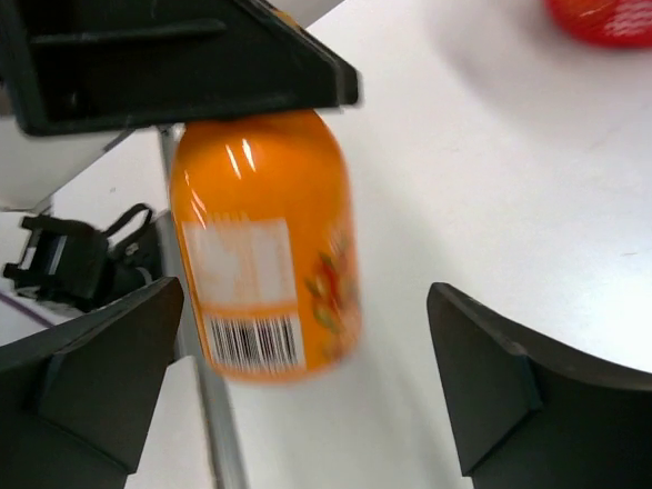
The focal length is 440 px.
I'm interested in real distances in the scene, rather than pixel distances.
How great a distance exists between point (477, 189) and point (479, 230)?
0.040 metres

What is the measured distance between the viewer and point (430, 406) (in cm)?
32.8

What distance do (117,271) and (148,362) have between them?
0.402 meters

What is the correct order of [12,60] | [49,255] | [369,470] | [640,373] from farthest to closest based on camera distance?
[49,255], [369,470], [12,60], [640,373]

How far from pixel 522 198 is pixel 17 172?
28.57 inches

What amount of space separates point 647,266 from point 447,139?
19.6 cm

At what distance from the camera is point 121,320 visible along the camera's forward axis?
0.347ft

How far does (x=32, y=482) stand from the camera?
0.076 m

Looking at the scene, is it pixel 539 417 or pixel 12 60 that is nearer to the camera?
pixel 539 417

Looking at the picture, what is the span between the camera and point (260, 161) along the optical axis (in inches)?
5.35

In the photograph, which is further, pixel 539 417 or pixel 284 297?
pixel 284 297

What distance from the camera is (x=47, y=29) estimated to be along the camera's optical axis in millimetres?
125

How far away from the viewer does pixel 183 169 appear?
0.142 metres

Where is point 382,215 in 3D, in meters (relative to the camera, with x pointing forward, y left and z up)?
(0.417, -0.054, 0.028)

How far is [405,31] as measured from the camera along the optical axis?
0.505 meters

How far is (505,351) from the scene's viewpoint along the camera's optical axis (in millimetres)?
89

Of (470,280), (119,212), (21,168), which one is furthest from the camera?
(21,168)

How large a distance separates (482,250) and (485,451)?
0.913 ft

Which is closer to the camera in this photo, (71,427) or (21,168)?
(71,427)

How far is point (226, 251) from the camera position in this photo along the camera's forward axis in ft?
0.463

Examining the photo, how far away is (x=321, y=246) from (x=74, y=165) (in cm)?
69.4

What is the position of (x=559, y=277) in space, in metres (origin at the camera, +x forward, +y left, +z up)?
(0.323, -0.174, -0.024)

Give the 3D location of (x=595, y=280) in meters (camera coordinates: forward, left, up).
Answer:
(0.311, -0.194, -0.026)
